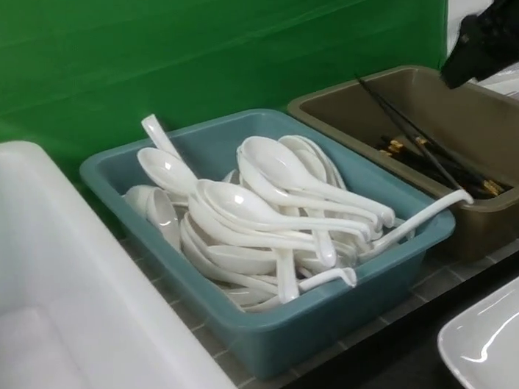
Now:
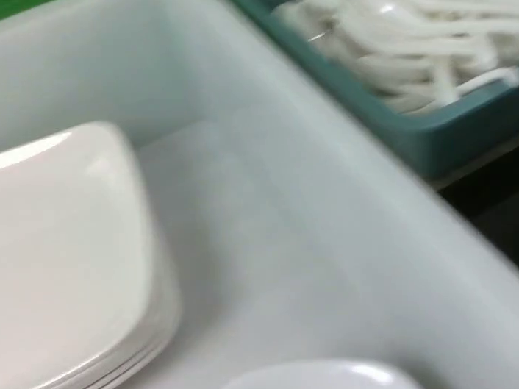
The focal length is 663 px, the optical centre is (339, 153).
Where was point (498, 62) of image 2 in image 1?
[338, 261]
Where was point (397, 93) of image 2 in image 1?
[241, 285]
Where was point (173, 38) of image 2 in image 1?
[12, 216]
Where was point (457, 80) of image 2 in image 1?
[300, 275]
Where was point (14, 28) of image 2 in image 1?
out of view
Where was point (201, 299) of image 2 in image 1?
out of view
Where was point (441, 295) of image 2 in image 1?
out of view
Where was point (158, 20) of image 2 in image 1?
out of view
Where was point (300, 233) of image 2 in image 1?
out of view
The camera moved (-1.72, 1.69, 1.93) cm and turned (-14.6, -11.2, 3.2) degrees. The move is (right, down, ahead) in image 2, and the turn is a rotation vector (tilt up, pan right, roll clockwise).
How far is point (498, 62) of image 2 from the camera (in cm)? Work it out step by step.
Match in image 1: (338, 261)
Lens distortion: small
Corrected for the turn = (338, 261) rotated by (14.6, 11.2, -3.2) degrees = (471, 87)
Disparity in x = 471 − 498 = -27 px
Pixels from centre = 471 − 339 = 132 px
Depth = (focal length × move right − pixels from centre × move ahead) / disparity = (663 × (-1.72) − 132 × 1.93) / (-27) = (-1140.36 − 254.76) / (-27) = -1395.12 / (-27) = 51.7 cm
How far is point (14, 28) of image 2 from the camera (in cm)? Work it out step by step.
Match in image 1: out of view, so can't triangulate
Depth ≈ 54.0 cm
